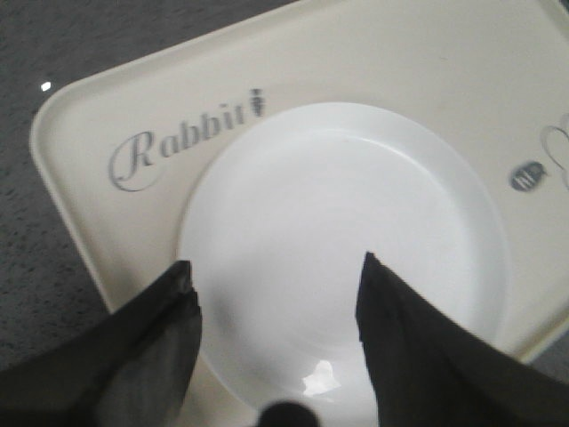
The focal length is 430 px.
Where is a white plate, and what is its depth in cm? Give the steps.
Pixel: (329, 182)
Edge pixels: (203, 357), (467, 165)
Size in the image = √((467 - 203)² + (357 - 165)²) = 326 px
True size ≈ 18.4 cm
Distance = focal length × true size / size in the image = 430 × 18.4 / 326 = 24.3 cm
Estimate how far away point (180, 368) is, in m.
0.099
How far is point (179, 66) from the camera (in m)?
0.261
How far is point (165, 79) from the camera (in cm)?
25.8
